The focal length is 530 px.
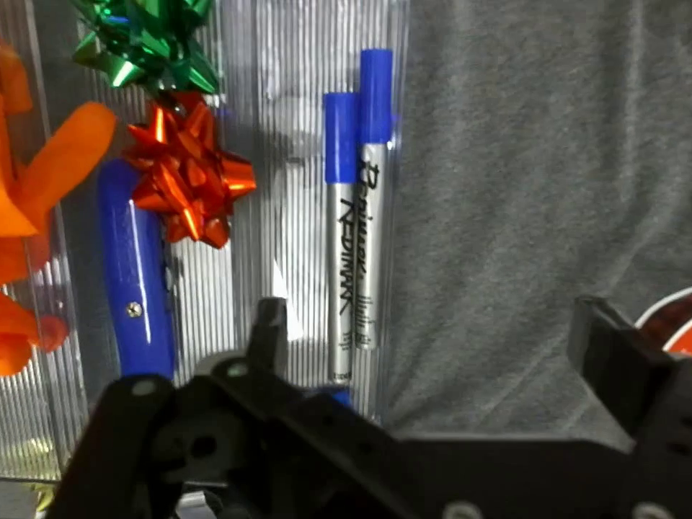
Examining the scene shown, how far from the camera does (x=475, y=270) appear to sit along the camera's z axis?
0.999 feet

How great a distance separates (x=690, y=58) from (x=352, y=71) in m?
0.168

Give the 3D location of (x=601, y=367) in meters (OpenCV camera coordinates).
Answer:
(0.069, 0.029, 0.145)

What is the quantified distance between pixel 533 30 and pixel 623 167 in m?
0.087

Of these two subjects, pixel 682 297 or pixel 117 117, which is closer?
pixel 117 117

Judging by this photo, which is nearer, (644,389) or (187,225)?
(644,389)

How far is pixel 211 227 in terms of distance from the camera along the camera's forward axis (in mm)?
228

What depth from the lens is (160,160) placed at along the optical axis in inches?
8.74

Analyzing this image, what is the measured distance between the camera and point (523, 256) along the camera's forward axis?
11.87 inches

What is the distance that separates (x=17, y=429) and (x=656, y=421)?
11.92 inches

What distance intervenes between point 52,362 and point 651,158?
329mm

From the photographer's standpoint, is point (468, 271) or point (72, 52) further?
point (468, 271)

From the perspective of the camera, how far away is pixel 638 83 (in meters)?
0.273

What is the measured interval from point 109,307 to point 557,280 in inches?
9.58

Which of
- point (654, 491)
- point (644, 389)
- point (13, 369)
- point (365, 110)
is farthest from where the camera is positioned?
point (365, 110)

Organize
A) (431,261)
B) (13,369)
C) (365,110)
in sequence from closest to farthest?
(13,369) < (365,110) < (431,261)

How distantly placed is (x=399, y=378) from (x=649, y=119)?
0.648ft

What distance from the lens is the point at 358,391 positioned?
0.320 m

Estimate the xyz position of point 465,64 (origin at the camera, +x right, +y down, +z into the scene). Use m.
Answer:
(0.060, -0.099, 0.271)

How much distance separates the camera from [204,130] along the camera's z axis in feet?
0.704

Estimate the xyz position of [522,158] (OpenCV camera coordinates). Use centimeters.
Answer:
(9.3, -5.4, 28.4)

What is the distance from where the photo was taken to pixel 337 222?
27.9 centimetres

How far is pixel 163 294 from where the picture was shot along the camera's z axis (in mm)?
259
